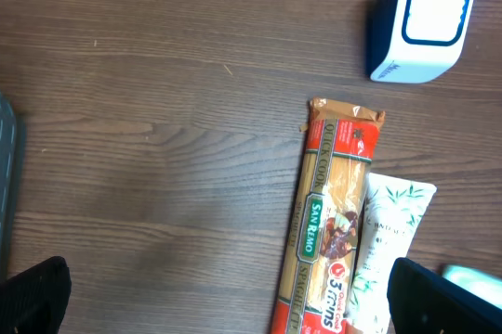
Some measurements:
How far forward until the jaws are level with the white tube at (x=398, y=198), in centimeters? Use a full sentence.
In the pointing direction, the distance still to close between the jaws and the white tube at (x=398, y=198) is 23.8 cm.
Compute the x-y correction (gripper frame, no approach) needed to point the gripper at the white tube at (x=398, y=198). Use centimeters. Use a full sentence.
The sideways and vertical offset from the gripper's axis to the white tube at (x=398, y=198) is 20.8 cm right and 11.9 cm down.
